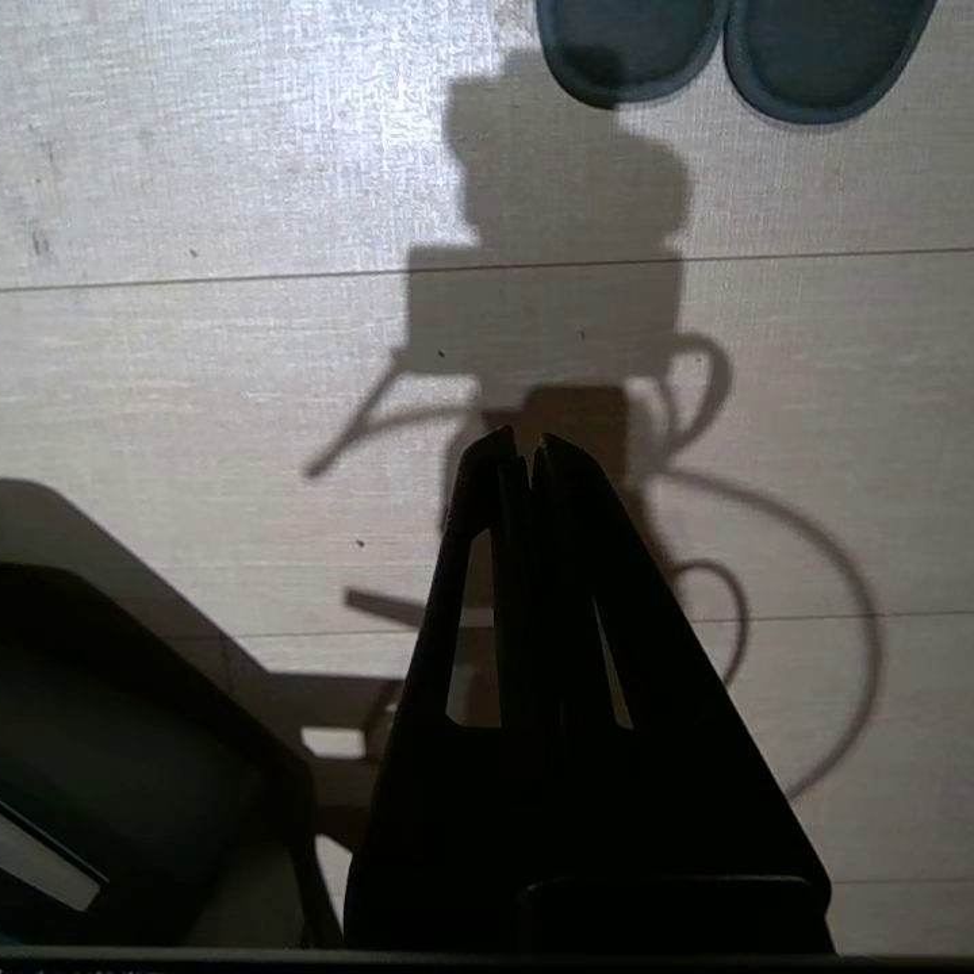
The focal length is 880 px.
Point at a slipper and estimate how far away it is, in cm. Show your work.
Position in the image: (819, 52)
Edges: (727, 62), (905, 62)
Apparent size = 905 − 727 = 178 px
Physical size ≈ 7.3 cm
Depth = focal length × physical size ÷ apparent size = 880 × 7.3 ÷ 178 = 36.1 cm
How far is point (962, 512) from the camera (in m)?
0.46
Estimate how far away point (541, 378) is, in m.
0.43
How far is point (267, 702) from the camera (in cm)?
51.0
